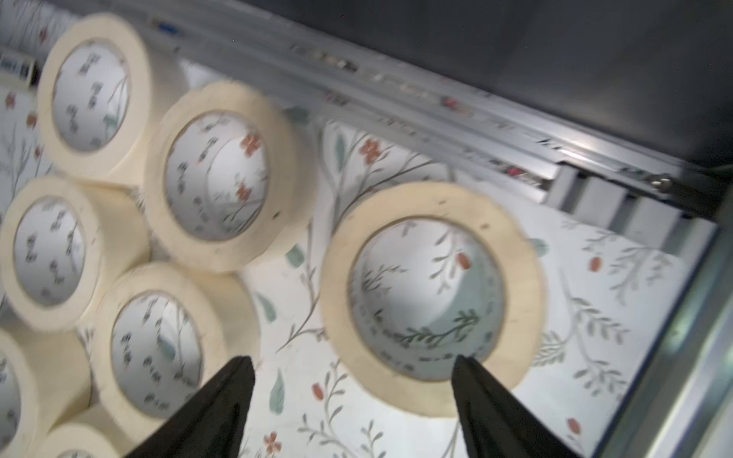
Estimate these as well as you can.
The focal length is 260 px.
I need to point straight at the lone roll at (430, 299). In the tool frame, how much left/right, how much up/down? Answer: Move 4.9 centimeters to the right and 3.1 centimeters down.
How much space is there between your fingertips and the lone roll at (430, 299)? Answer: It measures 9.2 centimeters.
